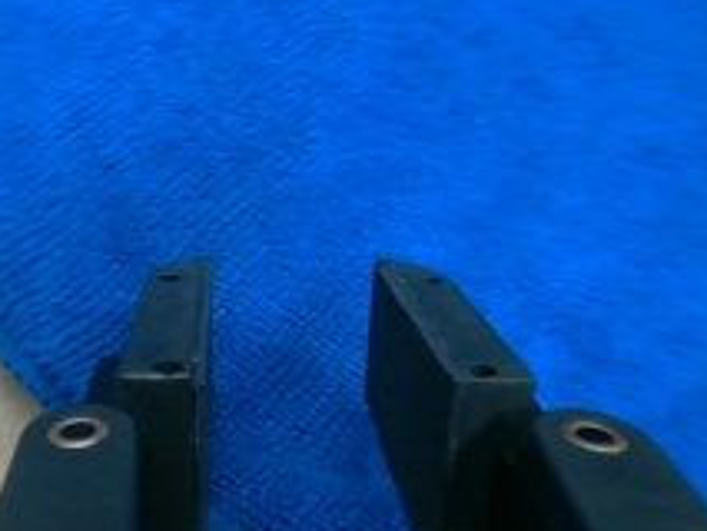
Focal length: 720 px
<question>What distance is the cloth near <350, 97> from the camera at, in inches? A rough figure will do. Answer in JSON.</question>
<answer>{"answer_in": 7}</answer>
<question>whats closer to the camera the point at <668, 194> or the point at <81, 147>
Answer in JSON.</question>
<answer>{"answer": "point at <81, 147>"}</answer>
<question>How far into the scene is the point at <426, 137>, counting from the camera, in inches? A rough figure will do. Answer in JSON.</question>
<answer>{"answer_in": 7}</answer>
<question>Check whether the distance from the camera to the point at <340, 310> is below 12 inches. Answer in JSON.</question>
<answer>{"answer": true}</answer>
